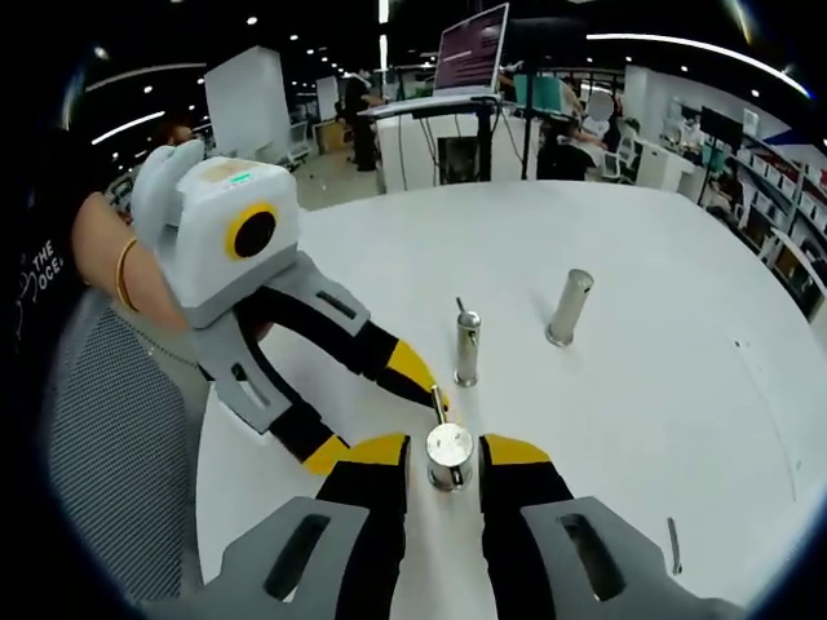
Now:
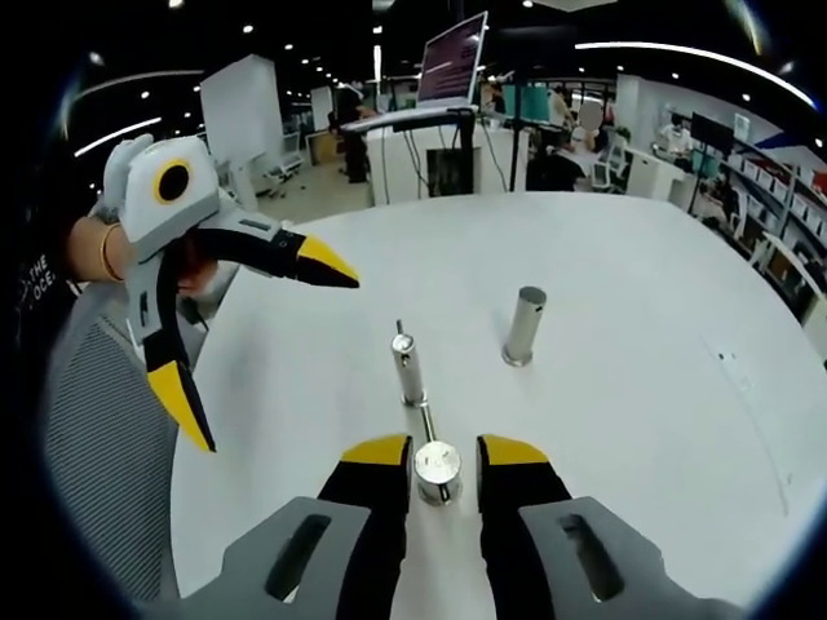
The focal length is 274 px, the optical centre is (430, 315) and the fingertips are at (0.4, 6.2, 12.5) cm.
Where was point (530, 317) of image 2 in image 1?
[577, 298]
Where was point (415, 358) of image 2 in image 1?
[478, 336]
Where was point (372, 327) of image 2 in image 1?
[411, 308]
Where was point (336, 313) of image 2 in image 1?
[372, 295]
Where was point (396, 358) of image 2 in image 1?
[460, 335]
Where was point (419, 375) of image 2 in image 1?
[476, 354]
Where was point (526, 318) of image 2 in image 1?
[573, 299]
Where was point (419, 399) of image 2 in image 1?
[471, 379]
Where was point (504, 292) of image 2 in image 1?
[539, 276]
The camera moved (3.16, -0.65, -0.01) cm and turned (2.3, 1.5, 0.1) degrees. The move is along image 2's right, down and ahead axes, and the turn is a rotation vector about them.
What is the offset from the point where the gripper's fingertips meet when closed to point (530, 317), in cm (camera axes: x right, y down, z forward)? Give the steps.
Same point in image 1: (577, 298)
Lens distortion: too large to triangulate
Depth by eye ≈ 17.8 cm
Right of the camera ≈ 6.8 cm
Down from the camera ≈ 0.1 cm
From the fingertips = (right, down, depth) - fingertips = (6.8, 0.1, 17.8) - (0.4, 6.2, 12.5) = (6.4, -6.1, 5.3) cm
Would the fingertips close on that exact spot? no
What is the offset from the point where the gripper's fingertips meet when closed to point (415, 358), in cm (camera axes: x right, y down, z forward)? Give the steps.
Same point in image 1: (478, 336)
Lens distortion: small
With the camera's turn undone = (478, 336) rotated by (-2.3, -1.5, -0.1) degrees = (471, 347)
Disparity in x = 471 - 415 = 56 px
Pixels from centre = 471 - 430 = 41 px
Depth = (focal length · move right - pixels from centre · move ahead) / disparity = (274 · 3.16 - 41 · (-0.01)) / 56 = (865.84 - (-0.41)) / 56 = 866.25 / 56 = 15.5 cm
Right of the camera = (x - centre x) · depth / focal length = (415 - 430) · 15.5 / 274 = -0.8 cm
Down from the camera = (y - centre y) · depth / focal length = (358 - 315) · 15.5 / 274 = 2.4 cm
From the fingertips = (right, down, depth) - fingertips = (-0.8, 2.4, 15.5) - (0.4, 6.2, 12.5) = (-1.2, -3.8, 3.0) cm
Would the fingertips close on that exact spot? no
